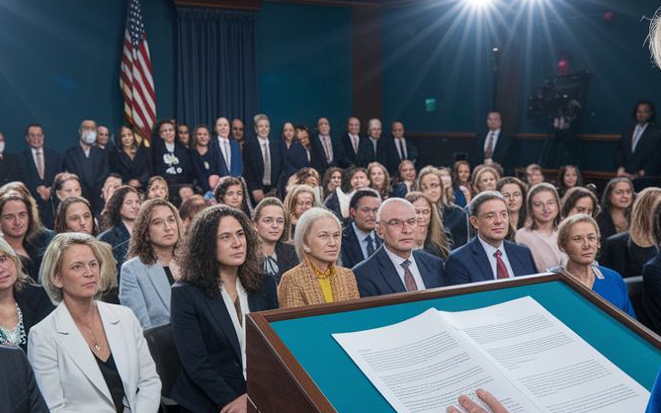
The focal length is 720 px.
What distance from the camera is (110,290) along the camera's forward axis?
3.81 m

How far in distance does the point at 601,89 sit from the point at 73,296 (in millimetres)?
8106

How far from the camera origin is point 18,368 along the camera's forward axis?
2.30m

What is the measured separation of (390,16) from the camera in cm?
1177

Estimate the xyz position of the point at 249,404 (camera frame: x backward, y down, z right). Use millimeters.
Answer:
(-1156, 320, -131)

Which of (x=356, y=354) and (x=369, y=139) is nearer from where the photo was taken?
(x=356, y=354)

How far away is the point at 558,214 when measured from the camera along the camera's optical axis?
4.96 meters

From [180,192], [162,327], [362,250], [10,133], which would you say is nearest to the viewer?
[162,327]

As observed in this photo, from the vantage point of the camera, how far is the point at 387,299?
1142mm

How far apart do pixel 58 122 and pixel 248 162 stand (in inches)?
95.1

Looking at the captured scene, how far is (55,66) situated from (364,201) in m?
5.72

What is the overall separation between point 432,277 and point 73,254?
1911 mm

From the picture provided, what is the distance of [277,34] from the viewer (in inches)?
417

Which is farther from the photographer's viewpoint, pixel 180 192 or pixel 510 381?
pixel 180 192

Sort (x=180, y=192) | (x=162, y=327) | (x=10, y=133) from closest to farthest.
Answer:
(x=162, y=327) → (x=180, y=192) → (x=10, y=133)

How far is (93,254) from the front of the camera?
2.97 m

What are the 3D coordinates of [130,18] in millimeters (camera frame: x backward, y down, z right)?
(-8920, -2315, -2467)

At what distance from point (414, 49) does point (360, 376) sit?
11201mm

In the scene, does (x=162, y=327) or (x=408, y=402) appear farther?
(x=162, y=327)

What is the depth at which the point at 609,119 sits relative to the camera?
9.32 meters

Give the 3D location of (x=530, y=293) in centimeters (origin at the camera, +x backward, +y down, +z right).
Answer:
(-125, 15, 34)

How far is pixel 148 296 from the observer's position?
3867 mm

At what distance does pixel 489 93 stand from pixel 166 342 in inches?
346
